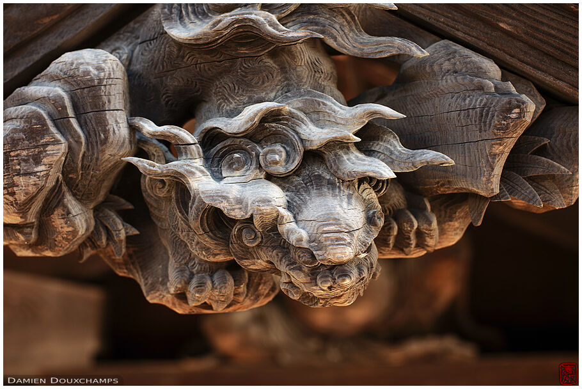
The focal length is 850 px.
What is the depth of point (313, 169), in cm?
113.5
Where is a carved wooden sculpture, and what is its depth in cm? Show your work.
Position in the image: (268, 153)
Opposite edges: (7, 161), (575, 146)
Size in pixels = √((575 - 7)² + (161 - 146)²) = 568 px
Real size ≈ 80.0 cm
Depth = focal length × real size / size in pixels = 850 × 80.0 / 568 = 119.7 cm
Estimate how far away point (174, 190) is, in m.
1.188
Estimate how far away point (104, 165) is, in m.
1.210
